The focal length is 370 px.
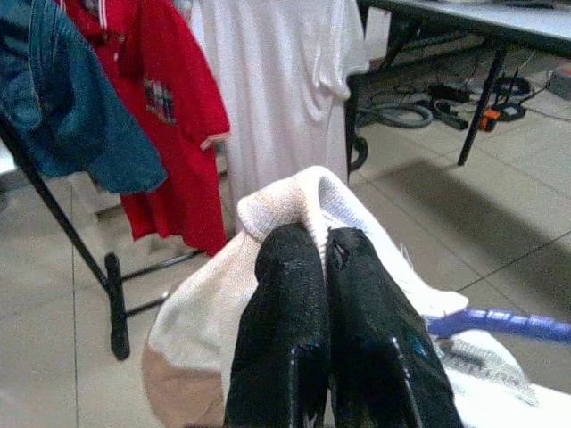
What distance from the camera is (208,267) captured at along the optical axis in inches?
5.28

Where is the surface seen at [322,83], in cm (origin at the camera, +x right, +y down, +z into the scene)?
(7.2, -27.5, 76.6)

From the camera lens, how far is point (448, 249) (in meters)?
1.092

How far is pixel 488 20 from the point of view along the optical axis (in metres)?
0.545

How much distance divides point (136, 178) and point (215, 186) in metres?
0.162

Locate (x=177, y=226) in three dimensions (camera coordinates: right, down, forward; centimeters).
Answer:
(-29.2, 3.7, 95.4)

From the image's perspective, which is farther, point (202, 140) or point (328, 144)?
point (328, 144)

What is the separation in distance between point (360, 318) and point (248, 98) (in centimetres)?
85.8

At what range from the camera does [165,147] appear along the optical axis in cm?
76.1

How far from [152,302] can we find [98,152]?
48.4 centimetres

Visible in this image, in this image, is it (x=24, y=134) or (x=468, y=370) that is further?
(x=24, y=134)

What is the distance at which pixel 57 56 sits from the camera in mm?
560

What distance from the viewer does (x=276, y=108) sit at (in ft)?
2.816

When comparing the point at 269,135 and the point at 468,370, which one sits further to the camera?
the point at 269,135

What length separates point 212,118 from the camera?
2.158 feet

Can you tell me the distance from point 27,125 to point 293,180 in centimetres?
69.8

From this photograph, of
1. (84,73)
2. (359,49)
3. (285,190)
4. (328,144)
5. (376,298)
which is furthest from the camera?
(328,144)

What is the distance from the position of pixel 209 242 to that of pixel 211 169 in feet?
0.806

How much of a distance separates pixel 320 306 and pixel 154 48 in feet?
2.214

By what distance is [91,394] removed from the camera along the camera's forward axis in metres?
0.862

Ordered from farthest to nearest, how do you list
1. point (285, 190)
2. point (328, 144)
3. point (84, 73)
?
point (328, 144) → point (84, 73) → point (285, 190)

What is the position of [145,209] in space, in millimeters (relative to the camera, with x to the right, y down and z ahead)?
(-373, -8, 945)

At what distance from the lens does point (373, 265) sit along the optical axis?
75 mm
